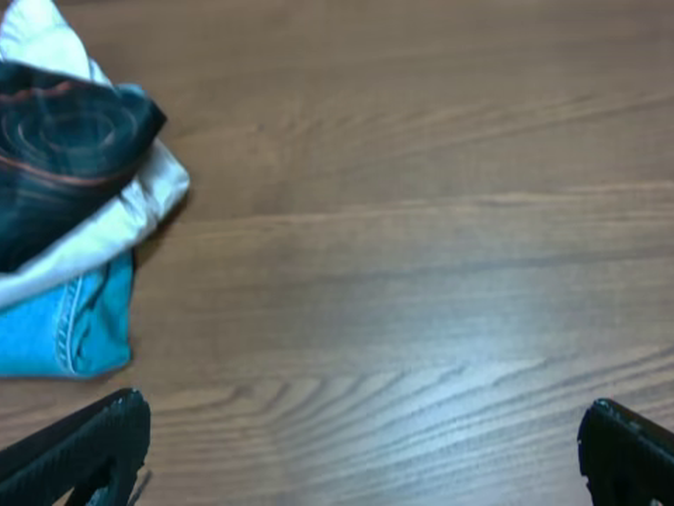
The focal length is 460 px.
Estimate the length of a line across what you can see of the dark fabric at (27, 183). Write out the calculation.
True size ≈ 16.1 cm
Endpoints: (6, 271), (54, 74)
Size in the image = √((54 - 6)² + (271 - 74)²) = 203 px
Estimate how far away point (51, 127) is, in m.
0.340
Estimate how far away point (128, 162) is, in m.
0.361
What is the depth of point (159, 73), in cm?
54.1
